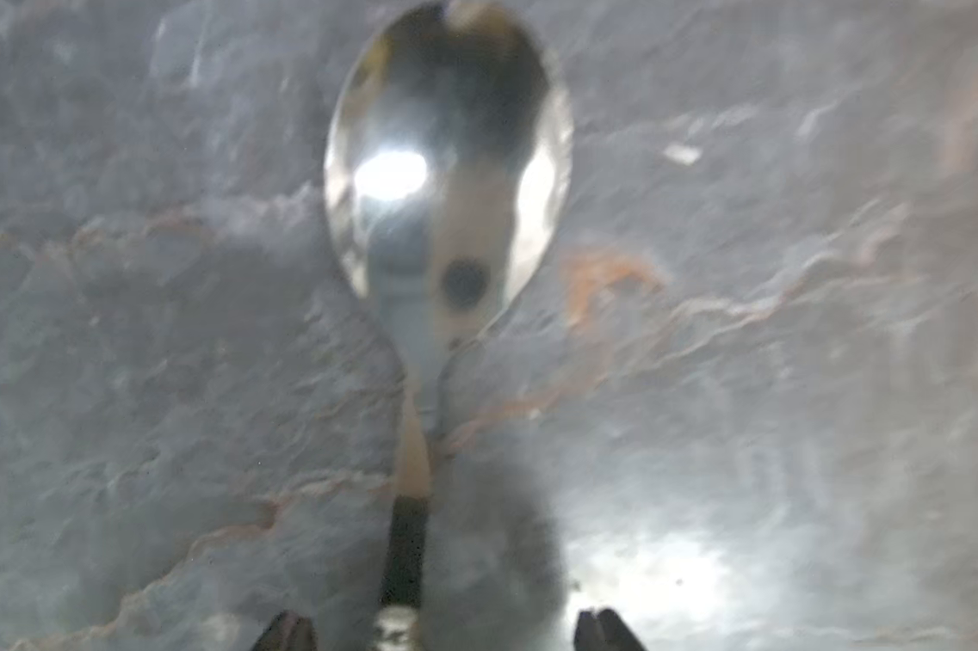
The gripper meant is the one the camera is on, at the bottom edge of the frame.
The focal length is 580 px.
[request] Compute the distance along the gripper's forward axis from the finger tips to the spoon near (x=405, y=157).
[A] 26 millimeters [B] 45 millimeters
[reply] [A]
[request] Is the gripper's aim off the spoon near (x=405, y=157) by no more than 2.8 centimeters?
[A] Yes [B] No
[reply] [B]
